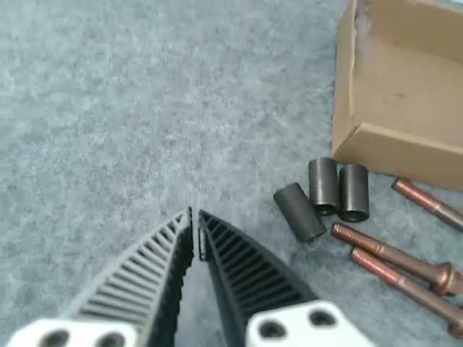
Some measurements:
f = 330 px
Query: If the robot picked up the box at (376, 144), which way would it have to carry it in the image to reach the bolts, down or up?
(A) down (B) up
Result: A
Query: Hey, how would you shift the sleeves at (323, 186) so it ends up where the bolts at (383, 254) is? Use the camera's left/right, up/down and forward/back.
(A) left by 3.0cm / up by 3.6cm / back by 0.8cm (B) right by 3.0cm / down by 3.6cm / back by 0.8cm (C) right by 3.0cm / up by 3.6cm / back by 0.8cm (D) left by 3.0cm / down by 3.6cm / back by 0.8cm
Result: B
